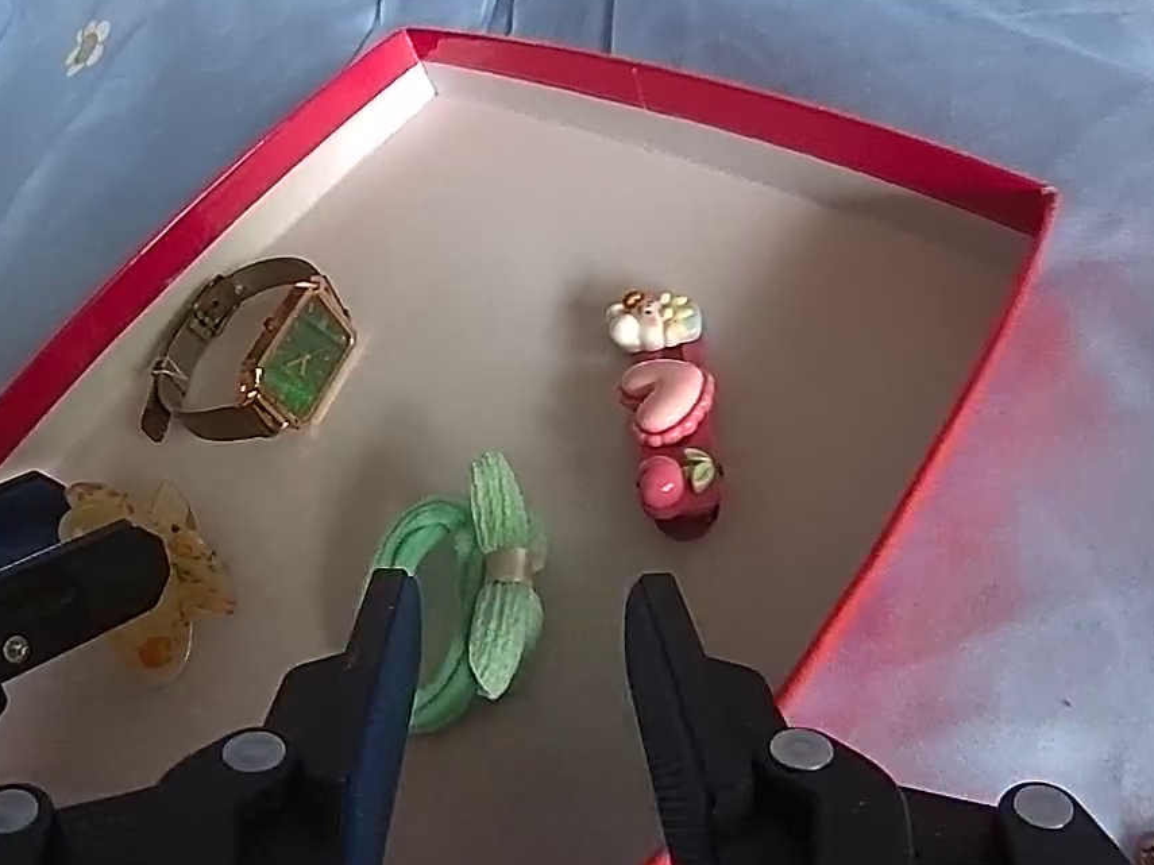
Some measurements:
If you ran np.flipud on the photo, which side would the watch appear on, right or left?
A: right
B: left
B
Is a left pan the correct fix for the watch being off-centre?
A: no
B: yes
B
